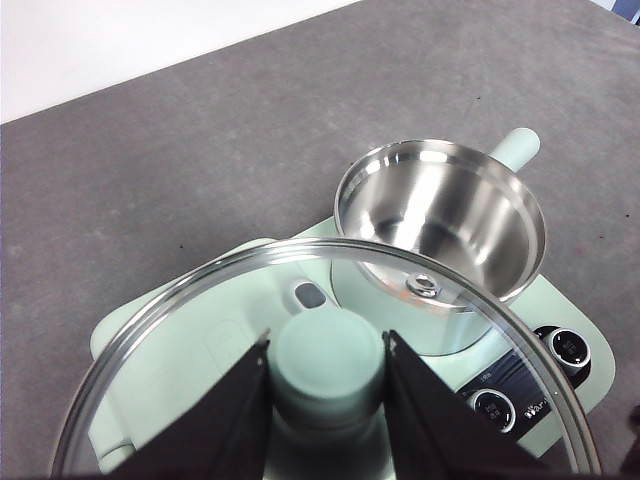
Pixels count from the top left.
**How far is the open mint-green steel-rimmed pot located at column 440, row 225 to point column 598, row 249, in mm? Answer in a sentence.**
The direct distance between the open mint-green steel-rimmed pot located at column 440, row 225 and point column 598, row 249 works out to 226 millimeters.

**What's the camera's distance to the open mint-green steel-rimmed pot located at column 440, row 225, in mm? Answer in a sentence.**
In this image, the depth of the open mint-green steel-rimmed pot located at column 440, row 225 is roughly 397 millimeters.

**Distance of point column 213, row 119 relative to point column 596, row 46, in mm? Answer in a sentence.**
Taking depth into account, point column 596, row 46 and point column 213, row 119 are 610 millimeters apart.

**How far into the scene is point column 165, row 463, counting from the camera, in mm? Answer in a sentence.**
In camera coordinates, point column 165, row 463 has a depth of 70 millimeters.

